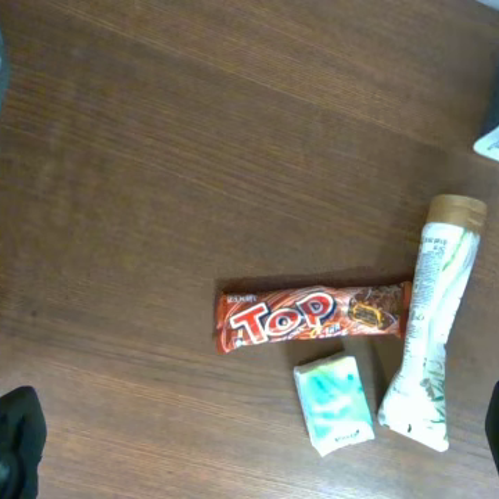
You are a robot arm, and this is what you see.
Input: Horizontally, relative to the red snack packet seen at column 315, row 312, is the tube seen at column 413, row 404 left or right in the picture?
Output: right
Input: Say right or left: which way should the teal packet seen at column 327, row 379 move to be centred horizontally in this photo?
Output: left
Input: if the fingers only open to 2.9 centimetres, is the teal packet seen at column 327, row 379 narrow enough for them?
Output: No.
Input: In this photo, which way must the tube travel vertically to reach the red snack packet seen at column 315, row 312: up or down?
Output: up
